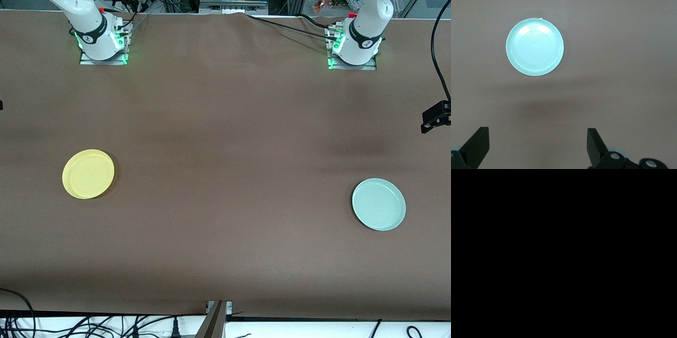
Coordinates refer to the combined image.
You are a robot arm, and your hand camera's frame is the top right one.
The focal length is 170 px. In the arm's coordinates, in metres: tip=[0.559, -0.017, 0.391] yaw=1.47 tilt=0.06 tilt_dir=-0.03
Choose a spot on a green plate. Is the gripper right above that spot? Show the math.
Green plate: at (535, 47)
Going straight down, the gripper lands at: (545, 70)
Offset right in the image: about -0.032 m
Offset up in the image: about 0.075 m
Image right, in the arm's axes = (cos(yaw), sin(yaw)) = (cos(1.47), sin(1.47)) = (0.101, 0.995)
Image up, in the arm's axes = (-sin(yaw), cos(yaw)) = (-0.995, 0.101)
Move = offset right * image right + offset up * image up = -0.032 * (0.101, 0.995) + 0.075 * (-0.995, 0.101) = (-0.078, -0.024) m
Target = tip + move = (0.559, -0.017) + (-0.078, -0.024) = (0.481, -0.041) m
Length of the move = sqrt((-0.078)^2 + (-0.024)^2) = 0.082 m
Lined up (within 0.02 m)? 0.082 >= 0.02, so no
